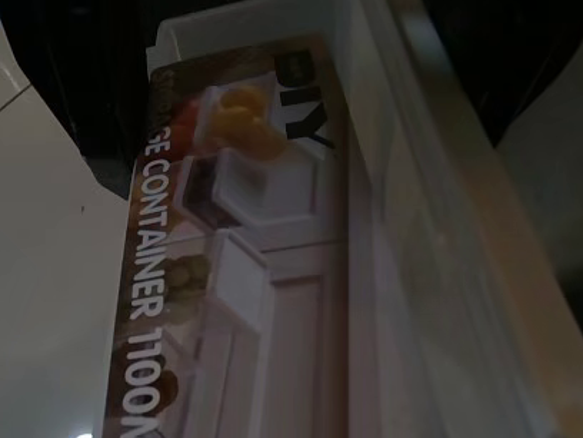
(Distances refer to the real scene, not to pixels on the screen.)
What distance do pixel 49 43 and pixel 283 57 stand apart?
0.049m

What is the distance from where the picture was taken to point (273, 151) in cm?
9.5

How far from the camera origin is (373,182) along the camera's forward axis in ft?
0.305

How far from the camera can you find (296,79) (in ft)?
0.343

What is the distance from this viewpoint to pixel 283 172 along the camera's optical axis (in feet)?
0.304

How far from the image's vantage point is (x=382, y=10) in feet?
0.296

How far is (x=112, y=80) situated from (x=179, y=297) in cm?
3.1

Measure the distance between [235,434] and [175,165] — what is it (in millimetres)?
42

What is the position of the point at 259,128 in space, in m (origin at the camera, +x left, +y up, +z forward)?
(0.006, 0.015, 0.097)

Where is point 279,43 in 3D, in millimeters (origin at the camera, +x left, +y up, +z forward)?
(3, 33, 111)

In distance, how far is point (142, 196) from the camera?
0.289 feet

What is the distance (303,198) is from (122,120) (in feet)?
0.099

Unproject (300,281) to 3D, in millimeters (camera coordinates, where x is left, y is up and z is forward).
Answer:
(-1, -9, 84)

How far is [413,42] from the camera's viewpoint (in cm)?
8.4

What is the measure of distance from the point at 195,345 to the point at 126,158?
0.112 feet

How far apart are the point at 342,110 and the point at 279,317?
0.039 m

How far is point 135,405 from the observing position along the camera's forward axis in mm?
71

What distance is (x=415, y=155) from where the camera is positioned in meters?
0.078
